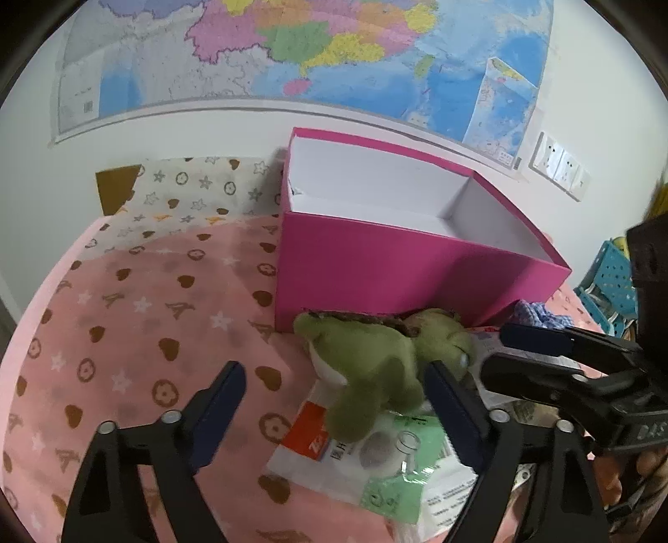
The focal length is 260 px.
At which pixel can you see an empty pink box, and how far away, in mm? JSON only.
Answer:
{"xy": [376, 267], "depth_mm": 153}

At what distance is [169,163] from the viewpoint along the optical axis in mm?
281

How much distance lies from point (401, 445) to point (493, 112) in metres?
0.472

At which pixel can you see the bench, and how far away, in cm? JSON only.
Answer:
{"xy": [138, 318], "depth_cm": 16.6}

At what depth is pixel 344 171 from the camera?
32.2cm

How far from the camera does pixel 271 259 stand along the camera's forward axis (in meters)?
0.251

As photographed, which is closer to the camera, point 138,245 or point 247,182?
point 138,245

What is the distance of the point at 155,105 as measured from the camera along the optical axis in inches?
9.08

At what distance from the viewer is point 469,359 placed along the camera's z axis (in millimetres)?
150

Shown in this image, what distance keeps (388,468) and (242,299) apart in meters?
0.167

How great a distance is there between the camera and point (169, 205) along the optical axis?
29.0 cm

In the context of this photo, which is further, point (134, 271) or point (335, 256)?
point (134, 271)

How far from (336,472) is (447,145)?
435 mm

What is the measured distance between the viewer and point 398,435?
0.125m

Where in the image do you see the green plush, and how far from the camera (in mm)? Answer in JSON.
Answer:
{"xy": [376, 364], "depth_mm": 123}

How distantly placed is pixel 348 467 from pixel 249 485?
0.188ft

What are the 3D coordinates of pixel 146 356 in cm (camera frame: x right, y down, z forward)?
(-13.7, 4.7, 14.6)

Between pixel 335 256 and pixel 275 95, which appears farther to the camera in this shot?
pixel 275 95

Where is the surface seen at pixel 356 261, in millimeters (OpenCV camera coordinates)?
(12, -18, 148)

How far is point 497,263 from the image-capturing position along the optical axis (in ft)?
0.526
